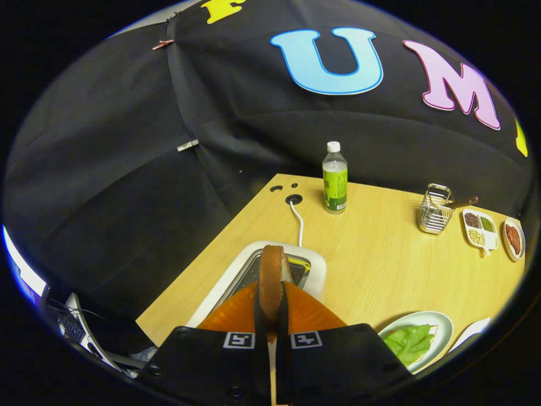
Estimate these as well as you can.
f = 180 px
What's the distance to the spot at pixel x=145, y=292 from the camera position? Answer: around 58.2cm
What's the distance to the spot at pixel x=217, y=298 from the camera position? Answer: around 17.1cm
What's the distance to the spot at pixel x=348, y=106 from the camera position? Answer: around 45.7cm
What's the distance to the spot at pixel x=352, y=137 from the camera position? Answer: around 52.3cm
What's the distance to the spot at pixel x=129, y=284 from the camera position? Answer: around 53.1cm
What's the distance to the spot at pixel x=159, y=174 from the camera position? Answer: around 61.9cm
